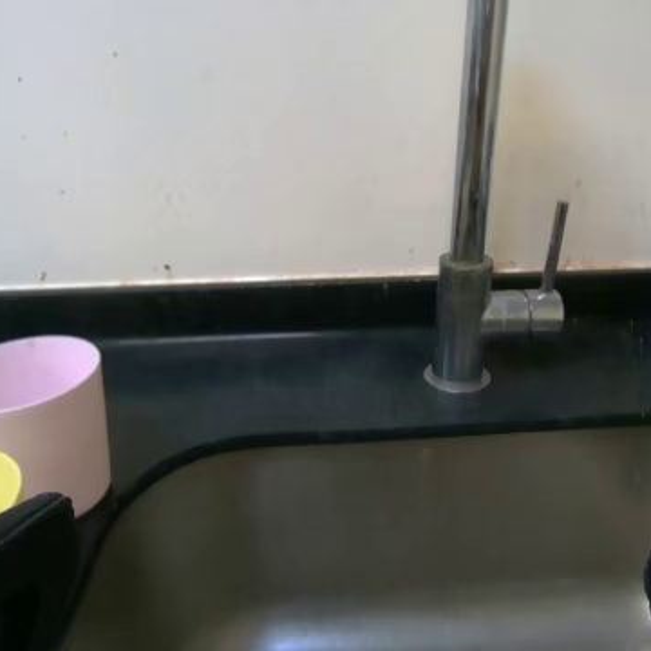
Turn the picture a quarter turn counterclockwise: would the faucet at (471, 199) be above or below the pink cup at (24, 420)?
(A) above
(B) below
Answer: A
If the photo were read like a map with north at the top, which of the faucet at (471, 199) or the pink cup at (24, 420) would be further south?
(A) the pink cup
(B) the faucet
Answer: A
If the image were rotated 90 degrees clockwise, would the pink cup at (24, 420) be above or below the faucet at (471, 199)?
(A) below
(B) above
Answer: B
